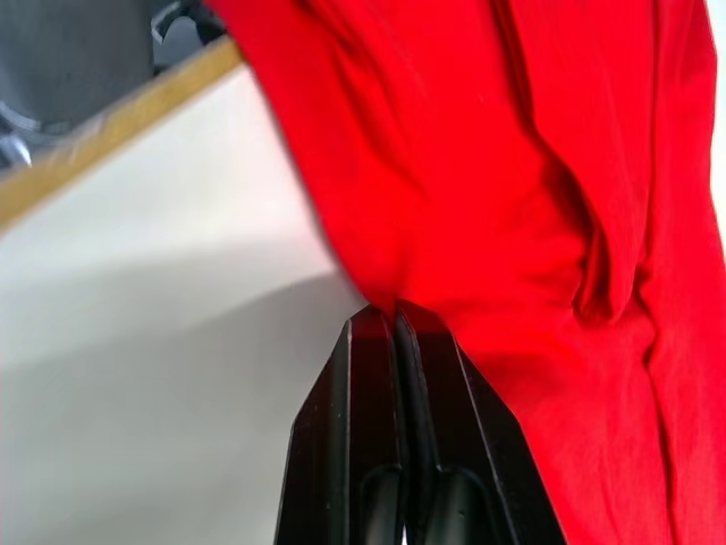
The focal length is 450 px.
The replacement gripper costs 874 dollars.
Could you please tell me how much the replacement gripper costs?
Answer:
874 dollars
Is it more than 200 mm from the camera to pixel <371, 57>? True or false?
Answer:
False.
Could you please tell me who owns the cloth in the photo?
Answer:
I'm sorry, but I can't tell who owns the cloth from the photo.
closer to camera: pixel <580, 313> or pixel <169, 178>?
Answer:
Pixel <169, 178>.
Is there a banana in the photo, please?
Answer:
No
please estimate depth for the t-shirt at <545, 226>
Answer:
123 mm.
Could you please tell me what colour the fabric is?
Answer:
Bright red
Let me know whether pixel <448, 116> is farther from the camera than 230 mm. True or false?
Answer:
False.
